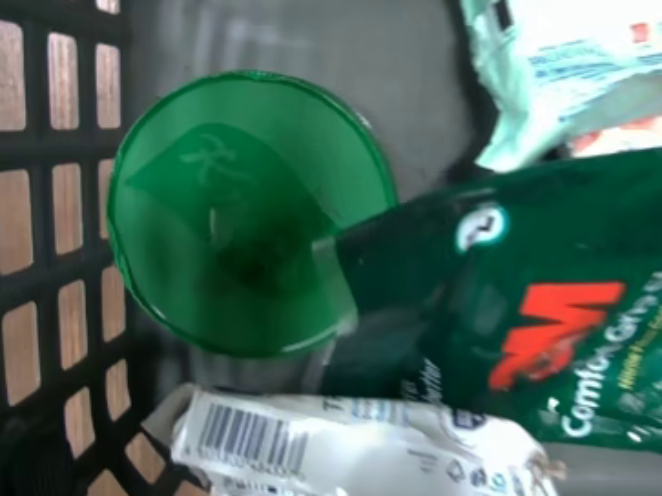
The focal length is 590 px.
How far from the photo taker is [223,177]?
0.429 feet

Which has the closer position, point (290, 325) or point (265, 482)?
point (290, 325)

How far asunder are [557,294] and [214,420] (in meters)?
0.102

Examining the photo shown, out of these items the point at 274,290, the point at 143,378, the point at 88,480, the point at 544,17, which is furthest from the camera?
the point at 143,378

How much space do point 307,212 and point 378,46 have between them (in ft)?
0.304

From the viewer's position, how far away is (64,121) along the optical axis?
16.9cm

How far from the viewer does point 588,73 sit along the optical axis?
157mm

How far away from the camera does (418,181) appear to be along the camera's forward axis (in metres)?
0.206

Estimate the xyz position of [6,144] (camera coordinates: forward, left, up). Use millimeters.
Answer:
(148, 78, 25)

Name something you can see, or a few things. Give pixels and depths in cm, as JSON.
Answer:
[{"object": "crinkly white barcoded packet", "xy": [362, 454], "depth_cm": 16.7}]

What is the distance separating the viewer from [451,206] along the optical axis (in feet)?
0.440

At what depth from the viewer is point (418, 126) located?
20.2cm

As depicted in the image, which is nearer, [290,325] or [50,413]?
[290,325]

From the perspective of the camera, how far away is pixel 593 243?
149 millimetres

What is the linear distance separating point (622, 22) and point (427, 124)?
69 millimetres

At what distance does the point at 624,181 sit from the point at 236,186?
9.0cm

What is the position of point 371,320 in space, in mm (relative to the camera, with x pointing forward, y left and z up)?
(147, -10, -18)

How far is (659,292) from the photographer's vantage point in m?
0.172
